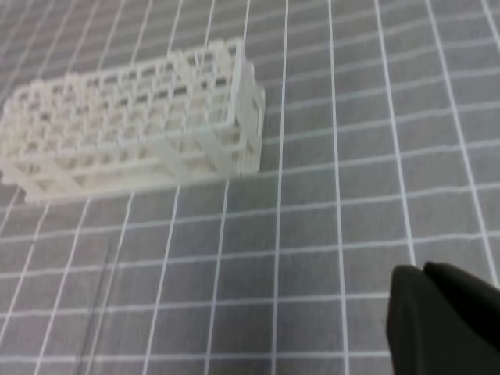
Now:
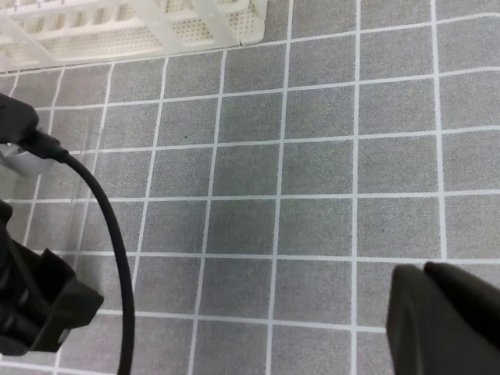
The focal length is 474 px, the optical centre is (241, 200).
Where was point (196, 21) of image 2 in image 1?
[204, 158]
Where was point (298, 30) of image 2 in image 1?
[288, 164]
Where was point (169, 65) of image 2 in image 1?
[181, 193]
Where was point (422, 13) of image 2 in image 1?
[387, 149]
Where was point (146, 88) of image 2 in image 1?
[160, 211]
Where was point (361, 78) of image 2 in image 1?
[341, 199]
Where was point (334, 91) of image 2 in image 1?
[320, 210]
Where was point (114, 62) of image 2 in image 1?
[133, 192]
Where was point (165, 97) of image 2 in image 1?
[176, 218]
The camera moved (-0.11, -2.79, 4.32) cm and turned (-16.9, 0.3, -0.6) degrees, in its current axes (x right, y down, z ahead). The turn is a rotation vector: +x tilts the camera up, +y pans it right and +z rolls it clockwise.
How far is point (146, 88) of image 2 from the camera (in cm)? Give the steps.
In image 1: (160, 211)
Lens distortion: small
Corrected for the turn = (160, 211) rotated by (16.9, -0.3, 0.6) degrees = (155, 67)
Parallax in y = 67 - 88 = -21 px
Pixels from centre = 67 - 200 = -133 px
Depth = (focal length * move down - pixels from centre * move ahead) / parallax = (474 * (-2.79) - (-133) * 4.32) / (-21) = (-1322.46 - (-574.56)) / (-21) = -747.9 / (-21) = 35.6 cm
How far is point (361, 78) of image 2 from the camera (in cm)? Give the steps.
In image 1: (341, 199)
Lens distortion: small
Corrected for the turn = (341, 199) rotated by (16.9, -0.3, 0.6) degrees = (344, 56)
Parallax in y = 56 - 78 = -22 px
Pixels from centre = 56 - 200 = -144 px
Depth = (focal length * move down - pixels from centre * move ahead) / parallax = (474 * (-2.79) - (-144) * 4.32) / (-22) = (-1322.46 - (-622.08)) / (-22) = -700.38 / (-22) = 31.8 cm
